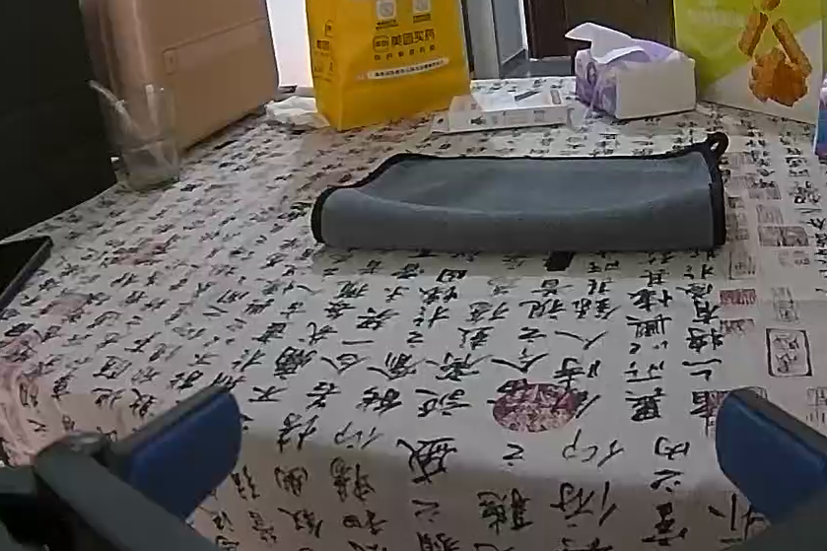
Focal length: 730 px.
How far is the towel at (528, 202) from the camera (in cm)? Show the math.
Physical span ≈ 29.2 cm
Opposite edges: (311, 215), (723, 191)
Span in pixels = sqrt((723 - 311)^2 + (215 - 191)^2) = 413 px
Depth = focal length * physical span / span in pixels = 730 * 29.2 / 413 = 51.6 cm
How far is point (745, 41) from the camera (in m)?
0.751
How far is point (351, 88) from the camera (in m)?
0.852
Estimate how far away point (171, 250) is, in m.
0.575
